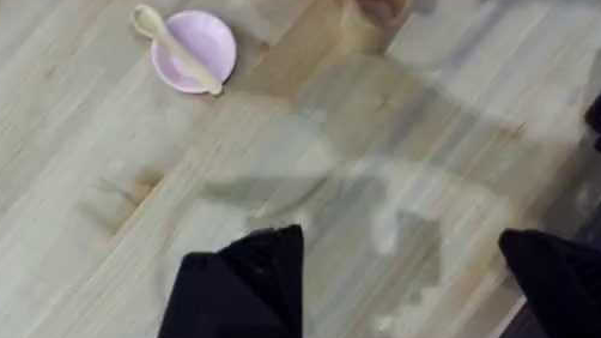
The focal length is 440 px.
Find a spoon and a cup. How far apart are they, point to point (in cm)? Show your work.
Spoon: at (149, 24), depth ~ 41.9 cm
Cup: at (375, 6), depth ~ 41.9 cm
Gap in the image plane ~ 21.8 cm
Depth gap = 41.9 - 41.9 = 0.0 cm
Straight-line distance = sqrt(gap in the image plane**2 + depth gap**2) = sqrt(21.8**2 + 0.0**2) = 21.8 cm
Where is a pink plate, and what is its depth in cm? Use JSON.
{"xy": [200, 30], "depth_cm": 42.1}
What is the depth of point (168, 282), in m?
0.418
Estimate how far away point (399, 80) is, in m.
0.440
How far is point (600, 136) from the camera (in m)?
0.449
